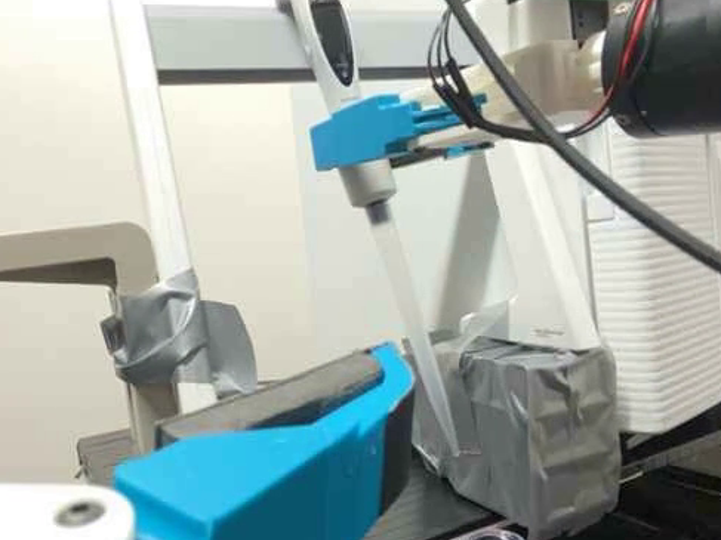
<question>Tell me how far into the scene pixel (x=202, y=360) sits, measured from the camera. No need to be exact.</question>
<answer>36cm</answer>
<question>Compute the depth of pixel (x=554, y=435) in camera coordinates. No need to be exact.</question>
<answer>46cm</answer>
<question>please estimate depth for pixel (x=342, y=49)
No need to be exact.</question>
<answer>44cm</answer>
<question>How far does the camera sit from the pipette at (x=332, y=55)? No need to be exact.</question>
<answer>44cm</answer>
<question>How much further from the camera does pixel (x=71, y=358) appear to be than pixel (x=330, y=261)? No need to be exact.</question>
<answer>25cm</answer>
